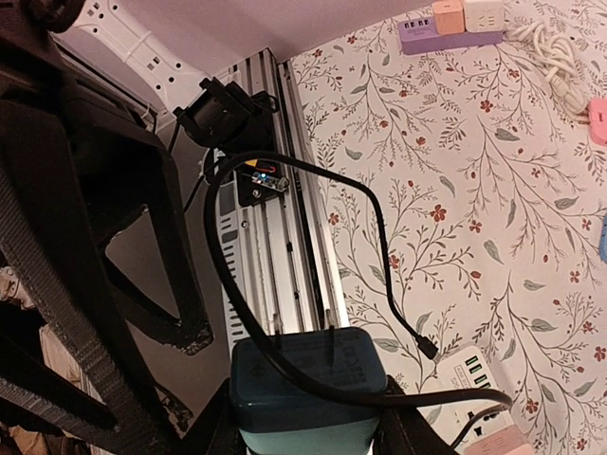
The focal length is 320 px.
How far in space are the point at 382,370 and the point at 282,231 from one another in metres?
0.356

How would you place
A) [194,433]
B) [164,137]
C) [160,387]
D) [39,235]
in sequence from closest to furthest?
[39,235], [194,433], [160,387], [164,137]

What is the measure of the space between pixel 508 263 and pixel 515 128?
0.171m

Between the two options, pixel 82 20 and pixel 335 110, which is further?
pixel 335 110

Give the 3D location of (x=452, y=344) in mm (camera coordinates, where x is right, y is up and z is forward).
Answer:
(158, -127, 306)

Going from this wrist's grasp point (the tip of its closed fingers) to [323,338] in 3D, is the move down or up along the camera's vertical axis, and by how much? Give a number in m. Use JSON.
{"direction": "up", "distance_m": 0.021}

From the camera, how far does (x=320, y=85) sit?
0.475 meters

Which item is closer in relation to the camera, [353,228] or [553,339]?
[553,339]

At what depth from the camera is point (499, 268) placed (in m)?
0.306

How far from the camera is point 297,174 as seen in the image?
44.5 cm

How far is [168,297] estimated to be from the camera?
1.588 ft

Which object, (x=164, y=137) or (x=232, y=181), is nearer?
(x=232, y=181)

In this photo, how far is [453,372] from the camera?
0.273m

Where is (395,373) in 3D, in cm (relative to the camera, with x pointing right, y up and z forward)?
(10.0, -16.3, 32.2)

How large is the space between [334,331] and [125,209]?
0.089m

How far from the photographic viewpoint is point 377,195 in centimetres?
38.9

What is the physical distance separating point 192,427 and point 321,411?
0.105 ft

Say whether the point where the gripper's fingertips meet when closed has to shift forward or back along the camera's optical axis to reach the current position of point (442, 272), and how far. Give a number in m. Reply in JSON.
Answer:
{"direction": "forward", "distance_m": 0.239}

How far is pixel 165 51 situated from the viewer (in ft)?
1.010

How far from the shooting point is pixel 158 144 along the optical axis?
0.369 feet

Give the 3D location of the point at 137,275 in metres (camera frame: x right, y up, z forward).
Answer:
(-0.306, -0.091, 0.533)

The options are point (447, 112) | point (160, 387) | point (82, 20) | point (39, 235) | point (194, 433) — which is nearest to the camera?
point (39, 235)

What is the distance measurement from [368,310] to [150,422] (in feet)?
1.060

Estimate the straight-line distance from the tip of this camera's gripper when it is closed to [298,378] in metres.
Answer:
0.026

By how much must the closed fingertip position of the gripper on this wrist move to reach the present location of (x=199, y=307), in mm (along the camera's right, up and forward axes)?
(-42, 21, 25)

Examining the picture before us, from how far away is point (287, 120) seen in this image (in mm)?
479

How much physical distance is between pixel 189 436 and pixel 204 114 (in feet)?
1.173
